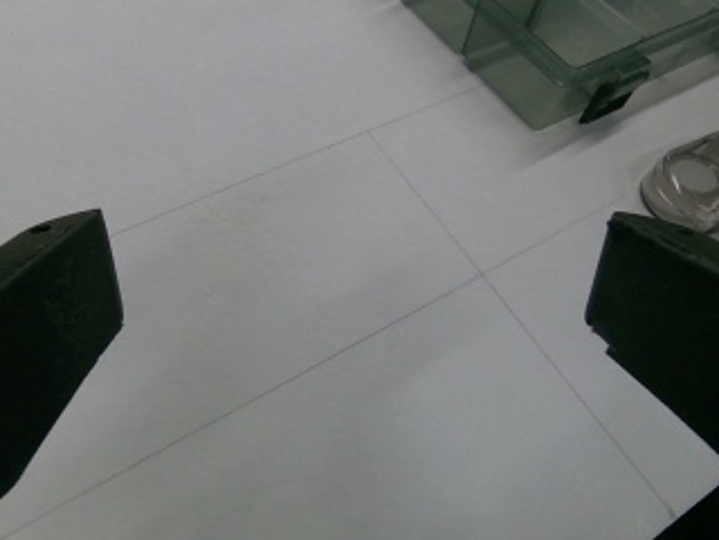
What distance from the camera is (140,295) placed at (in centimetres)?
19.0

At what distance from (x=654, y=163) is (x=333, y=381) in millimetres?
199

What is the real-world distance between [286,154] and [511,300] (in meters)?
0.122

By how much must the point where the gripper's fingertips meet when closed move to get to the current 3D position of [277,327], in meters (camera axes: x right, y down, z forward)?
(-0.028, 0.027, 0.083)

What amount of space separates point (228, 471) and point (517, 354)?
11.8 cm

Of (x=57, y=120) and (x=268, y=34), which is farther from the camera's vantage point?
(x=268, y=34)

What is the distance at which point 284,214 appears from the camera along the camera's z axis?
21.7 cm

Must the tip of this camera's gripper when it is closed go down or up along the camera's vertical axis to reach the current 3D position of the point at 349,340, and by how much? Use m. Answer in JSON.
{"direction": "down", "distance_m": 0.032}

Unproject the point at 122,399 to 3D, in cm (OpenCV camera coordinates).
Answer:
(-8.6, 4.7, 17.0)

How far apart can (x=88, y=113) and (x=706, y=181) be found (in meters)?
0.292

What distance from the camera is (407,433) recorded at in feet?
0.585

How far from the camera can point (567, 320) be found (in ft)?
0.684

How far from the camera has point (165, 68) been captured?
25.2cm

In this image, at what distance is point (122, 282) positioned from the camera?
192 mm

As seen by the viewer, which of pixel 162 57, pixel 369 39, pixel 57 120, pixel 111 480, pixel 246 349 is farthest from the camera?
pixel 369 39

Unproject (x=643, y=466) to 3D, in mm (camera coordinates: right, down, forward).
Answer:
(102, 71, 184)

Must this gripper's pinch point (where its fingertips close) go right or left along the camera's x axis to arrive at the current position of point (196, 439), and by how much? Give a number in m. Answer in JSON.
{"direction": "left", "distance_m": 0.053}

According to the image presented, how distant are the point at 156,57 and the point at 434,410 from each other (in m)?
0.228

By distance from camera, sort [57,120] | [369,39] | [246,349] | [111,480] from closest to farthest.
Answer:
[111,480], [246,349], [57,120], [369,39]

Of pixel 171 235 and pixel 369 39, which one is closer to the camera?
pixel 171 235

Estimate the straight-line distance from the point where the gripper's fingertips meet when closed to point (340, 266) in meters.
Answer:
0.100

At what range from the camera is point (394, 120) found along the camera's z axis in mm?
252

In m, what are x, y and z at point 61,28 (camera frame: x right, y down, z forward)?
(-0.166, -0.135, 0.257)

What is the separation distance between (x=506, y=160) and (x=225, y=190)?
5.41 inches

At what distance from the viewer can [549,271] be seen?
0.719 feet

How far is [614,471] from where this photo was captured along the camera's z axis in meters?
0.182

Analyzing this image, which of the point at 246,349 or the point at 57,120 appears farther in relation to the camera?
the point at 57,120
